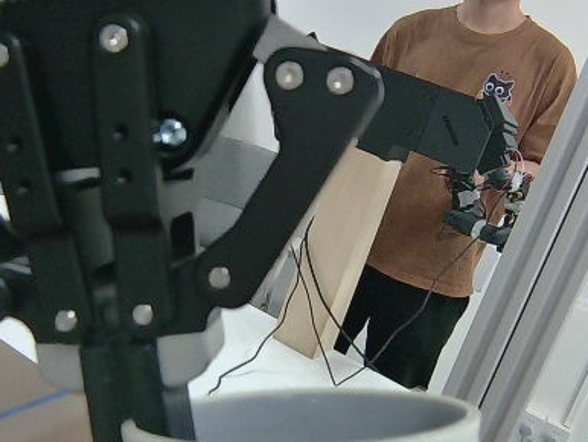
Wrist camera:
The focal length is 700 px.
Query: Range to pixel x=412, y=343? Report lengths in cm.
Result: Approximately 165.5 centimeters.
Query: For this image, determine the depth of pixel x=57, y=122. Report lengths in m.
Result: Around 0.148 meters.
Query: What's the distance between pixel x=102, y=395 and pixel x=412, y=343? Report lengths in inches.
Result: I'd say 61.0 inches.
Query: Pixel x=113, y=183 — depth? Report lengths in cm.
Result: It's roughly 14.4 centimeters from the lens.
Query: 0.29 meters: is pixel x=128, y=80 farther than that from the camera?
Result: no
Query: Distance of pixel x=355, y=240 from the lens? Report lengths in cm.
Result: Roughly 127.3 centimeters from the viewpoint.
